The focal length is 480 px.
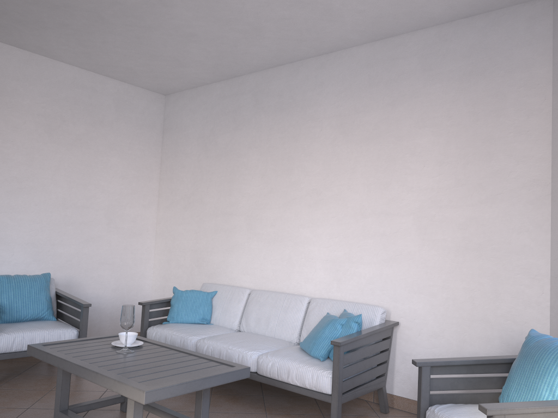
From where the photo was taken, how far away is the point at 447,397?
2.60 meters

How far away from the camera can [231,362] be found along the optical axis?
284 centimetres

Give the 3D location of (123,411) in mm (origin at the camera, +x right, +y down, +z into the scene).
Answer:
(-1050, 1366, 3262)

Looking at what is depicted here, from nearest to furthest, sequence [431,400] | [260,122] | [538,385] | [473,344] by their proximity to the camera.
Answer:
[538,385]
[431,400]
[473,344]
[260,122]

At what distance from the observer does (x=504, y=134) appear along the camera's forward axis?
3.28 metres

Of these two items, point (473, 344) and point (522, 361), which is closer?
point (522, 361)

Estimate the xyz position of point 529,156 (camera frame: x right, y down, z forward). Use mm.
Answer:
(1644, -345, 3173)

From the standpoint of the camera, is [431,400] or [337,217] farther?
[337,217]

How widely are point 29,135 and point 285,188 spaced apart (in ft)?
8.21

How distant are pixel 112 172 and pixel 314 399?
3.21 m

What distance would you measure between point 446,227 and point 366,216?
659 mm

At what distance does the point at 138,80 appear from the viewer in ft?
17.4

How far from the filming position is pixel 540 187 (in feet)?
10.2

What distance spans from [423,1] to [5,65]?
370cm

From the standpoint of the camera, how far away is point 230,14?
367cm

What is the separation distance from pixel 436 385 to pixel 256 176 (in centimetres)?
270

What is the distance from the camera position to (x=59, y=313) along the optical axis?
4.53 m

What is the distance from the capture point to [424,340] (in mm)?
3514

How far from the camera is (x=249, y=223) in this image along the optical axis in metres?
4.75

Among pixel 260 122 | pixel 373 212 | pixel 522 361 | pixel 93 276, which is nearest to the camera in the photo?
pixel 522 361

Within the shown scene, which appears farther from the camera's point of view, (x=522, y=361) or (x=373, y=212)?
(x=373, y=212)

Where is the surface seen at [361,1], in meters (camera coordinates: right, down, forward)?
(0.57, -1.45, 3.38)

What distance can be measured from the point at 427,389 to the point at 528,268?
3.76 ft
